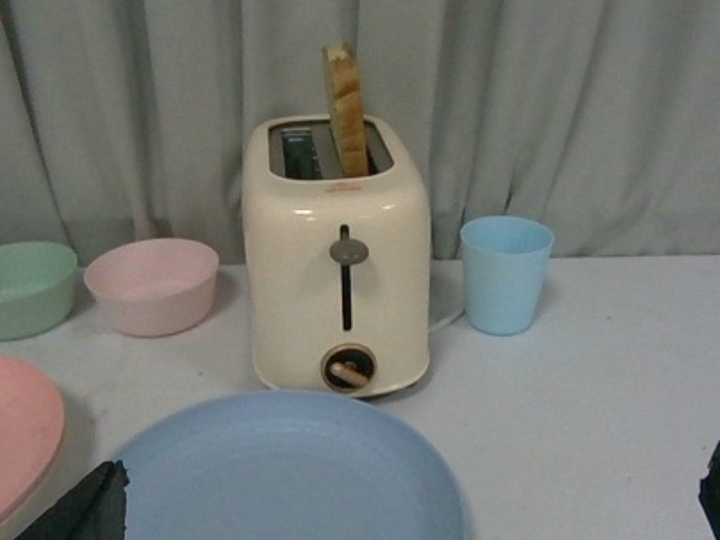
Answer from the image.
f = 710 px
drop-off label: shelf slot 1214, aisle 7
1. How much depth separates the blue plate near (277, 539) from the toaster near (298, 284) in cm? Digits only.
6.4
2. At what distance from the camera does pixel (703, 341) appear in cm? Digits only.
60.5
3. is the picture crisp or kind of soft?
it's a bit soft and grainy, but everything is still easy to make out.
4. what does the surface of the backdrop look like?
it's a plain grey curtain with soft vertical folds.
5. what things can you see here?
there's a cream toaster with bread in it, a blue cup, green and pink bowls, and blue and pink plates on a white table in front of a curtain.
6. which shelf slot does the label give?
the label gives shelf slot 1214.
